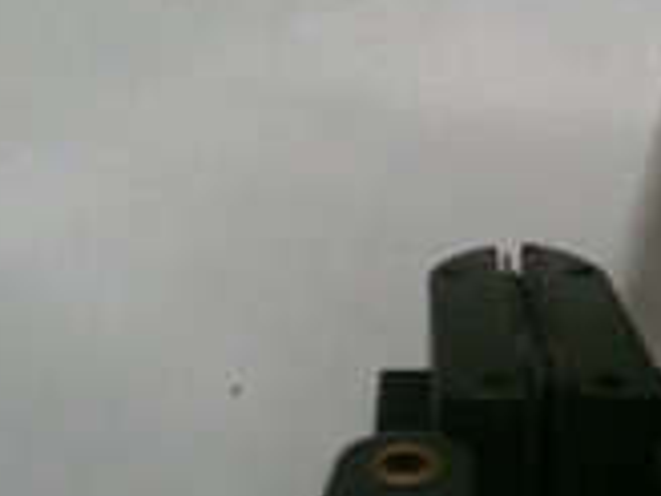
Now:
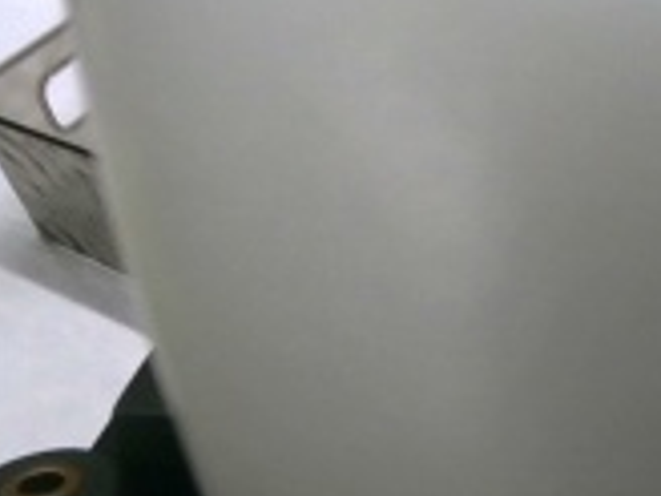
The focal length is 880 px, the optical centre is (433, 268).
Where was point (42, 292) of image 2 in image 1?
out of view
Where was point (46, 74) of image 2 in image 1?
out of view
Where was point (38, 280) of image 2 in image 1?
out of view
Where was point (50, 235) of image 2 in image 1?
out of view
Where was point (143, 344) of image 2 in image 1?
out of view
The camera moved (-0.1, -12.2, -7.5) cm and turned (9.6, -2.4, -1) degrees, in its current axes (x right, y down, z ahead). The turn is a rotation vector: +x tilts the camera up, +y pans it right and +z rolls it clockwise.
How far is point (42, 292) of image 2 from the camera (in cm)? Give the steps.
Match in image 1: out of view, so can't triangulate
Depth by eye: about 37.4 cm
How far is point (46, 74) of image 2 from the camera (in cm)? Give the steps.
Match in image 1: out of view, so can't triangulate
Depth by eye: about 37.7 cm
